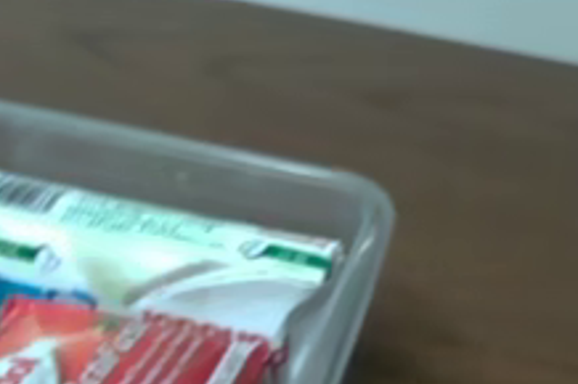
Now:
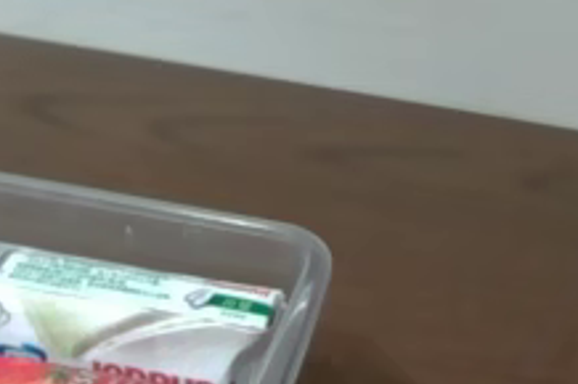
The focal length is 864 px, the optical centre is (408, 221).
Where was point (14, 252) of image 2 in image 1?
[64, 195]
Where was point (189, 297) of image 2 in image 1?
[243, 248]
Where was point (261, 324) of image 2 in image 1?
[317, 278]
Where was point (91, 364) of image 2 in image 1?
[141, 313]
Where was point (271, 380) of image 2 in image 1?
[330, 335]
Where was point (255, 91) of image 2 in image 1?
[310, 29]
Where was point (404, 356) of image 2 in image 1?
[460, 310]
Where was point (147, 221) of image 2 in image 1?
[200, 165]
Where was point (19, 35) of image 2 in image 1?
out of view
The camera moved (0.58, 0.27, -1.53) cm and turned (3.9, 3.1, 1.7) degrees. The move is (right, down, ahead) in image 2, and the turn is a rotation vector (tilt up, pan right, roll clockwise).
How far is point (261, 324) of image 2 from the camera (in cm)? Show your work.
Same point in image 1: (317, 278)
Lens distortion: small
Corrected for the turn = (317, 278) rotated by (-3.9, -3.1, -1.7) degrees = (271, 341)
Parallax in y = 341 - 324 = 17 px
Pixels from centre = 341 - 221 = 120 px
Depth = (focal length * move down - pixels from centre * move ahead) / parallax = (864 * 0.27 - 120 * (-1.53)) / 17 = (233.28 - (-183.6)) / 17 = 416.88 / 17 = 24.5 cm
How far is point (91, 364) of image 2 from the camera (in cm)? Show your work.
Same point in image 1: (141, 313)
Lens distortion: small
Corrected for the turn = (141, 313) rotated by (-3.9, -3.1, -1.7) degrees = (90, 384)
Parallax in y = 384 - 364 = 20 px
Pixels from centre = 384 - 221 = 163 px
Depth = (focal length * move down - pixels from centre * move ahead) / parallax = (864 * 0.27 - 163 * (-1.53)) / 20 = (233.28 - (-249.39)) / 20 = 482.67 / 20 = 24.1 cm
